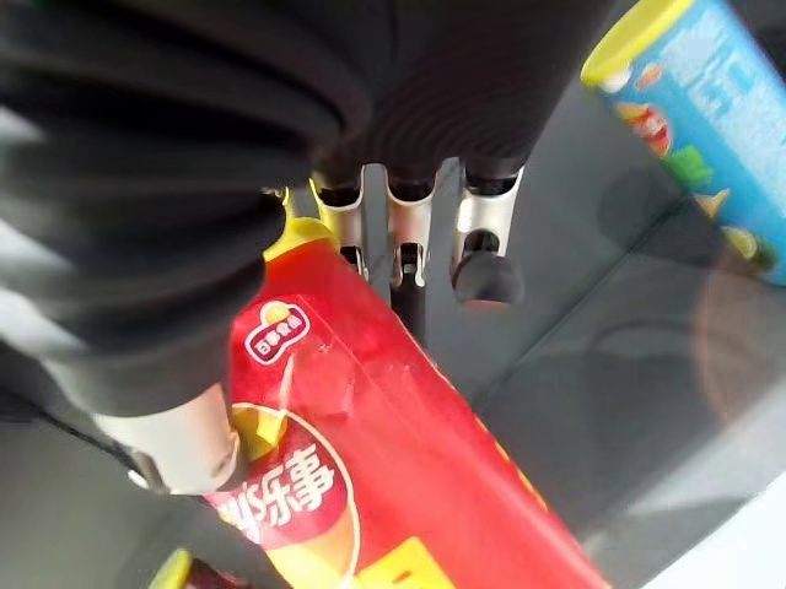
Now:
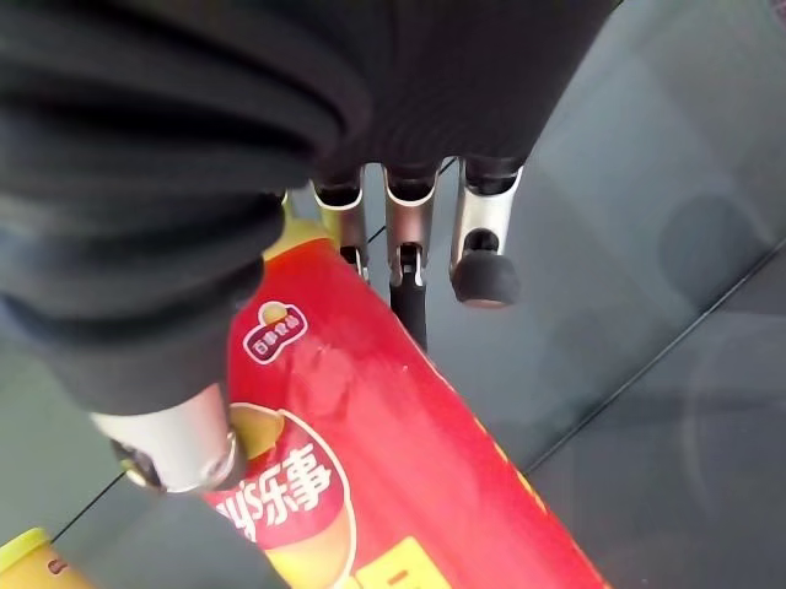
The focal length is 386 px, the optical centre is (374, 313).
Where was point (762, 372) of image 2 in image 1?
[671, 291]
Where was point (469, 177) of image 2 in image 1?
on the gripper
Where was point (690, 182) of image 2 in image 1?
[636, 143]
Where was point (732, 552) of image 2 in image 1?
[633, 406]
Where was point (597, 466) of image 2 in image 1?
[563, 359]
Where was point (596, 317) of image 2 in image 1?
[564, 256]
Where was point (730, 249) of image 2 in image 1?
[666, 191]
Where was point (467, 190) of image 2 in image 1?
on the gripper
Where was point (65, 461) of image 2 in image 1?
hidden
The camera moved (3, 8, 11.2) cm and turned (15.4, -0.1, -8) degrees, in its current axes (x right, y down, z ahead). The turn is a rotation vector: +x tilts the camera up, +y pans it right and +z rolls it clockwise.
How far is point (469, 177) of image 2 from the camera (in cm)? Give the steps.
In image 1: it moves with the camera, so can't triangulate
Depth by eye ≈ 12.1 cm
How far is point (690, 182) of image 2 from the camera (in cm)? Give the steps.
In image 1: (636, 143)
Lens distortion: small
With the camera's turn undone = (636, 143) rotated by (-15.4, 0.1, 8) degrees = (633, 290)
Disparity in y = 290 − 182 = 108 px
Pixels from centre = 290 − 313 = -23 px
Depth = (focal length × move down − pixels from centre × move ahead) / disparity = (386 × 8 − (-23) × 11.2) / 108 = (3088 − (-257.6)) / 108 = 3345.6 / 108 = 31.0 cm
